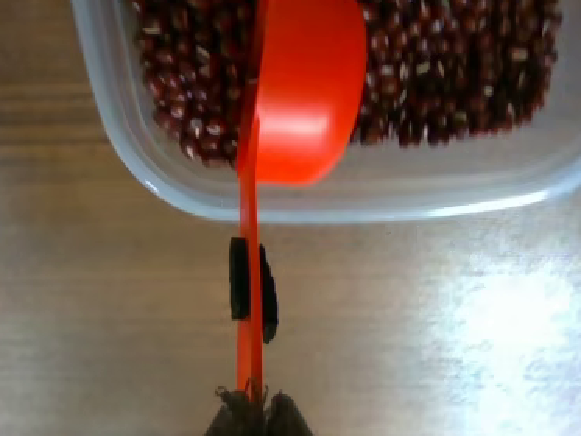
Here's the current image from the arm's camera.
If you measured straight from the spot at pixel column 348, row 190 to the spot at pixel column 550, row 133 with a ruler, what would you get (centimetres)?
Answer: 6.7 cm
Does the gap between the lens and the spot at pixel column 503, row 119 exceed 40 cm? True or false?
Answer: False
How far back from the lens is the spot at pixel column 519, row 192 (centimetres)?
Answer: 15.7 cm
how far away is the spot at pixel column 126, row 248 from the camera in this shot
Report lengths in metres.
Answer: 0.254 m
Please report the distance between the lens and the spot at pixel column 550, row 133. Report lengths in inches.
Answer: 6.6 in
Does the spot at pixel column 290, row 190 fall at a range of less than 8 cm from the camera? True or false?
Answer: False
